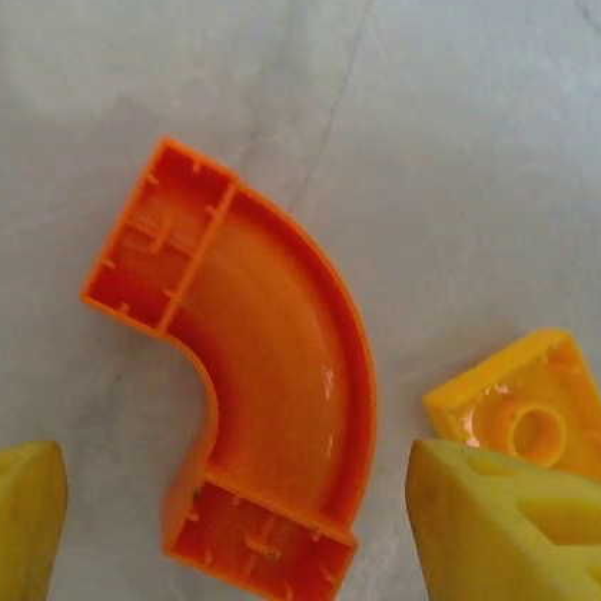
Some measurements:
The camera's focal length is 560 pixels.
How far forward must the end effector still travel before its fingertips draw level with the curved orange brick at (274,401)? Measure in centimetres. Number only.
1.4
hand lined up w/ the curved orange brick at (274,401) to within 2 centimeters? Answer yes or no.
yes
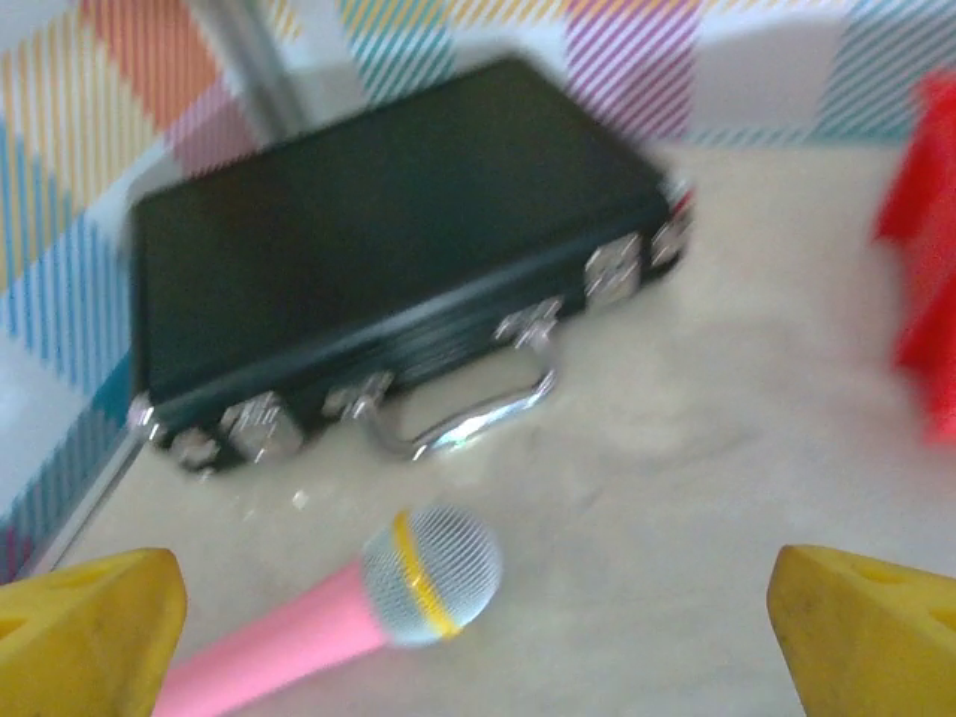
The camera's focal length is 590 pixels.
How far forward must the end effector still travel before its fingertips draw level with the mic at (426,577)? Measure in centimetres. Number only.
9.0
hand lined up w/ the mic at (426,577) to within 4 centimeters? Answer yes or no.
no
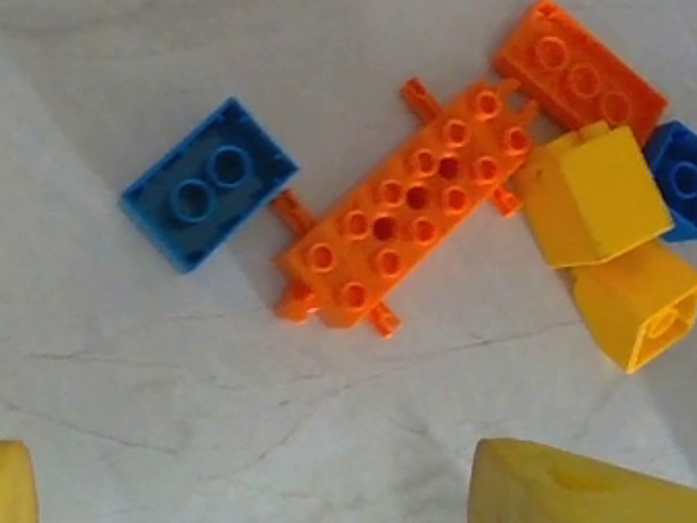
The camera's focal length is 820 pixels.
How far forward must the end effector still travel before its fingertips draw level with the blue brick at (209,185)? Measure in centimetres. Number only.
16.0
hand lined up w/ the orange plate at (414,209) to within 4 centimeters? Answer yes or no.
no
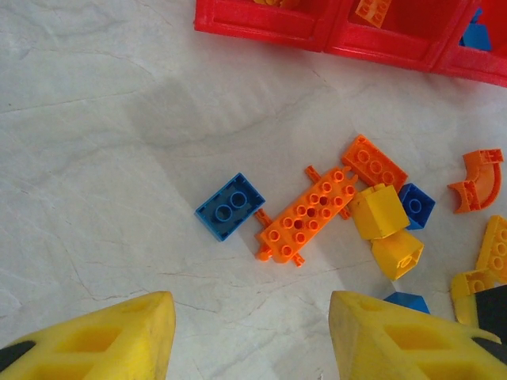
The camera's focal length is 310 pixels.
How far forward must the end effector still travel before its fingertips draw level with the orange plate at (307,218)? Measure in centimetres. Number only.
15.9
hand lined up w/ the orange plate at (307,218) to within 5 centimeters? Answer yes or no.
no
